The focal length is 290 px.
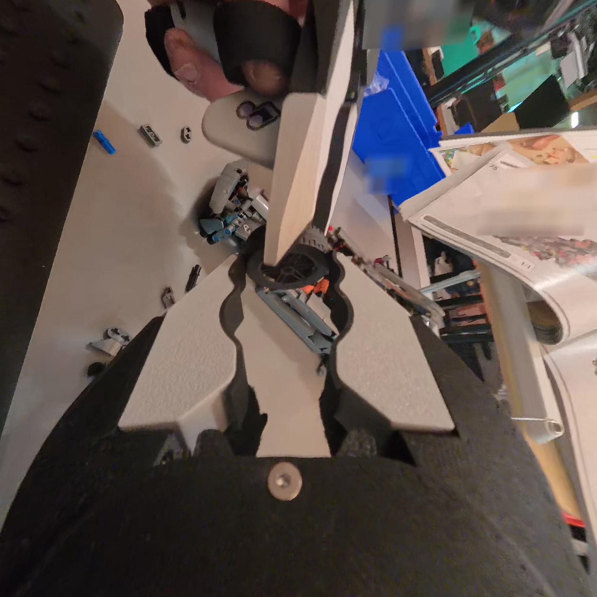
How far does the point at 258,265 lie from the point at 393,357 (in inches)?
3.03

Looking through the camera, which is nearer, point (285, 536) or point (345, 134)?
point (285, 536)

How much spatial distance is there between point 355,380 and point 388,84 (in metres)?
0.69

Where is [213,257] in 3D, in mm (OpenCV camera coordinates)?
(-75, -37, 244)

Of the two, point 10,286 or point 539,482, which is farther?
point 10,286

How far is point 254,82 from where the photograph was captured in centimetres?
11.3

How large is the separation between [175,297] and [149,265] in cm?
2.9

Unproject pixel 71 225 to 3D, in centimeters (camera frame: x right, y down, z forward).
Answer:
(-14.1, -4.6, 16.9)

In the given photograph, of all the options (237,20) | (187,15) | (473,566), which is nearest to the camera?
(473,566)

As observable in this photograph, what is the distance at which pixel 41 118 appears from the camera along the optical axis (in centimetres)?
14.9

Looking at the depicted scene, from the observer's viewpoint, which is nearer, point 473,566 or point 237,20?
point 473,566

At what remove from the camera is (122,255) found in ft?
0.62

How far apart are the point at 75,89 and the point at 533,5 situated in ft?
0.80

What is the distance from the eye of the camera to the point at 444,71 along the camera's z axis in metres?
2.28

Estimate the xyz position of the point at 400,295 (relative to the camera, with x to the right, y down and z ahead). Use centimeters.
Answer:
(10.6, -0.6, 30.8)

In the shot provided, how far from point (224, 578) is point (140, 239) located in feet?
0.68

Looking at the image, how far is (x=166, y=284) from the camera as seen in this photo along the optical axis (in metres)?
0.21

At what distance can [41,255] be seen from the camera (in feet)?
0.48

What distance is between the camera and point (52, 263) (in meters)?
0.15

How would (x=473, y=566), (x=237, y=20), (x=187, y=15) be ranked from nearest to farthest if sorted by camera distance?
1. (x=473, y=566)
2. (x=237, y=20)
3. (x=187, y=15)

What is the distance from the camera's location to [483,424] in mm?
66

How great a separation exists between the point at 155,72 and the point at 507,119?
2.15 metres

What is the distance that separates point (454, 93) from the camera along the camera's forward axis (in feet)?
2.95
